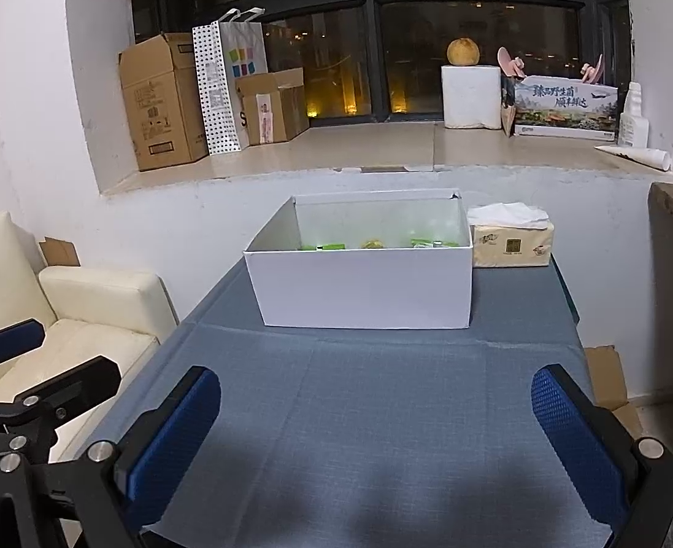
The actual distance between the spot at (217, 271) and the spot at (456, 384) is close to 71.3 cm.
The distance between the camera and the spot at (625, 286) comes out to 67.7 cm.
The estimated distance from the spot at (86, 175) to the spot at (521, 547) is 121.9 cm.
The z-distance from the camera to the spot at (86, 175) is 89.8 cm.
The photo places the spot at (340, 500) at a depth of 29.5 cm.
